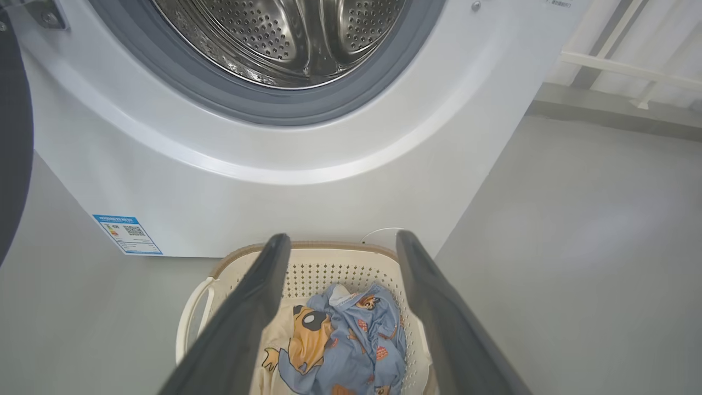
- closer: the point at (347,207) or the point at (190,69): The point at (190,69)
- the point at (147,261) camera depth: 47.0 cm
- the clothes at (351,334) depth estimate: 37.9 cm
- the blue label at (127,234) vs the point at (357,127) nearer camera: The point at (357,127)
